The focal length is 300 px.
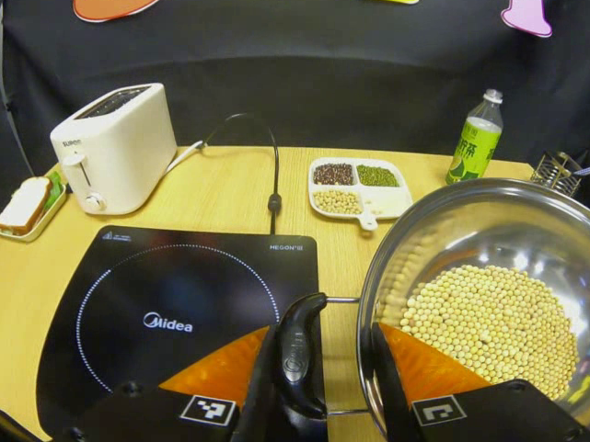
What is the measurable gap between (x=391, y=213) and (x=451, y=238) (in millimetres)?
171

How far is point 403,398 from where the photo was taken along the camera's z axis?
7.3cm

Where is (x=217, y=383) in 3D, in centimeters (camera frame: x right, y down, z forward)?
(-3.0, 6.7, 8.9)

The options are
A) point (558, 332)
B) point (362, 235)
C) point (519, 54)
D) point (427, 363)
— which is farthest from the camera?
point (519, 54)

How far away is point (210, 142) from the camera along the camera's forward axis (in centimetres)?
59.3

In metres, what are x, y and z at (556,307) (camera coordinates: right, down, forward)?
(0.218, 0.091, 0.167)

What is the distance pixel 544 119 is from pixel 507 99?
132 mm

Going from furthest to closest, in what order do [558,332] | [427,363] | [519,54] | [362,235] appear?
[519,54] > [362,235] > [558,332] > [427,363]

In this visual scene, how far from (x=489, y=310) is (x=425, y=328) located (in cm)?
5.5

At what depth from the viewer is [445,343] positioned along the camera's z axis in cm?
16.6

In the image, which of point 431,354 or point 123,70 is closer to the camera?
point 431,354

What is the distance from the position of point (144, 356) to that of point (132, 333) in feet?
0.09

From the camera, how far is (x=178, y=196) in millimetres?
417

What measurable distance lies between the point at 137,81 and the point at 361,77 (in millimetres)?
466

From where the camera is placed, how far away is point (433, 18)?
410 mm

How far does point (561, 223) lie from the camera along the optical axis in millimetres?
172

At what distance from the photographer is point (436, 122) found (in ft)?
1.91

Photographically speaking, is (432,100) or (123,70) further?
(432,100)

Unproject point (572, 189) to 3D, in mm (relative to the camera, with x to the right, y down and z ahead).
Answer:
(465, -52, 328)

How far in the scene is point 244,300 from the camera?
9.40 inches

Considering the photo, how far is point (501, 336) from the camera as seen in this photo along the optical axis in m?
0.16

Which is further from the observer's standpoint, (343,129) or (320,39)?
(343,129)

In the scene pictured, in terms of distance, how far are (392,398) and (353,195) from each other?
0.34m
